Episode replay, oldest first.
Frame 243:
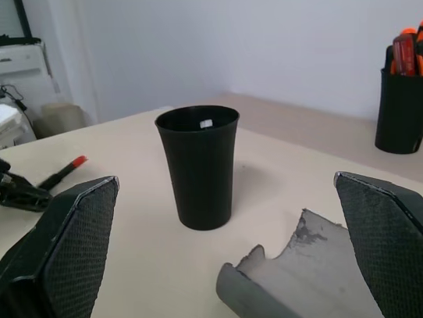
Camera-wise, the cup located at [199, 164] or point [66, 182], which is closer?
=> the cup located at [199, 164]
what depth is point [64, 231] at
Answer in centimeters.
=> around 6.2 cm
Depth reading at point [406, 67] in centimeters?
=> around 43.4 cm
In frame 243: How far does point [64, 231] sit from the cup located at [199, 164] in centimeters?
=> around 22.4 cm
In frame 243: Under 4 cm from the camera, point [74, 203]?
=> no
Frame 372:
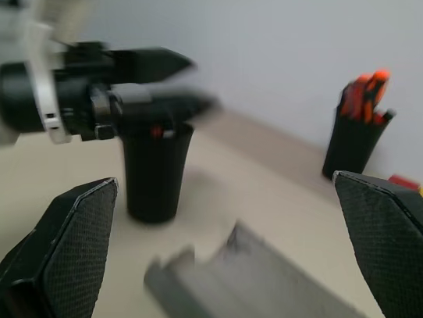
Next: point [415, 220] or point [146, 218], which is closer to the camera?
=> point [415, 220]
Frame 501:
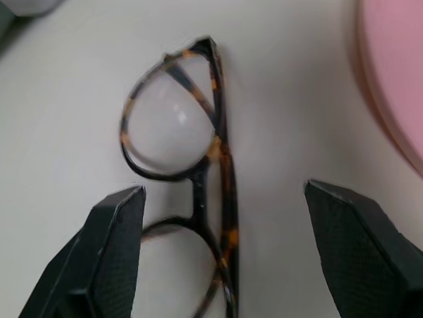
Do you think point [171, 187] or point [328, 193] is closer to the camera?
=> point [328, 193]
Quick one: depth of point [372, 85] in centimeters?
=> around 13.8 cm
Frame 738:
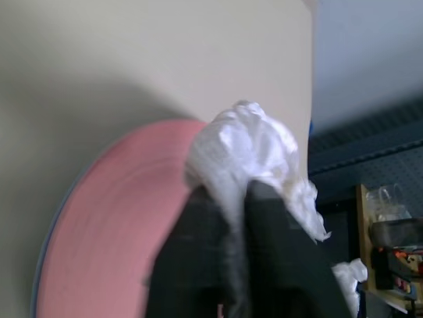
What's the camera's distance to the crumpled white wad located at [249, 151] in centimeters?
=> around 9.3 cm
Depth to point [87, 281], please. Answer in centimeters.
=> around 14.4 cm
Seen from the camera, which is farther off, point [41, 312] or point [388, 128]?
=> point [388, 128]
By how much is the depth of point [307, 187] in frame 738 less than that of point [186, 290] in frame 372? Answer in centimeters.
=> 8.9 cm
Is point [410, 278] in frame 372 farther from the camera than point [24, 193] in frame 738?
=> no
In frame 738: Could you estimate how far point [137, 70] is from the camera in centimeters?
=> around 22.6 cm
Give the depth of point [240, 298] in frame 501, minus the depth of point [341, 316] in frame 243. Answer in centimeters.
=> -10.8 cm
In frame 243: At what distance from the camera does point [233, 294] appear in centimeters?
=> around 22.1 cm
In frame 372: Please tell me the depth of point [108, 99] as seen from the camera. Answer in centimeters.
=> around 22.3 cm
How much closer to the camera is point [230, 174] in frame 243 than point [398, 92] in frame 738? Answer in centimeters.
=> 60.1 cm
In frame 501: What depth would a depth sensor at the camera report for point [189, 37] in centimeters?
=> around 14.3 cm
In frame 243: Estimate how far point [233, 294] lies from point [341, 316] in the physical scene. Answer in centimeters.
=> around 8.1 cm
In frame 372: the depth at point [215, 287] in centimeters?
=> around 28.1 cm
